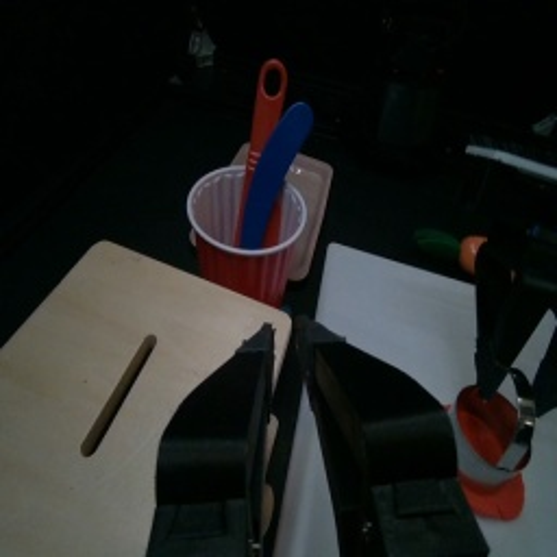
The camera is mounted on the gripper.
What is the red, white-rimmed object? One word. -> Cup
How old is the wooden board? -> I can't tell the wooden board's age from the photo.
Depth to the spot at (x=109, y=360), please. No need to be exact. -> 19 cm
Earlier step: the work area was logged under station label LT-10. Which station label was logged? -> Station label LT-10
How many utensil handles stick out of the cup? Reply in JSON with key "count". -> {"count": 2}
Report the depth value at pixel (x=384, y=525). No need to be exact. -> 7 cm
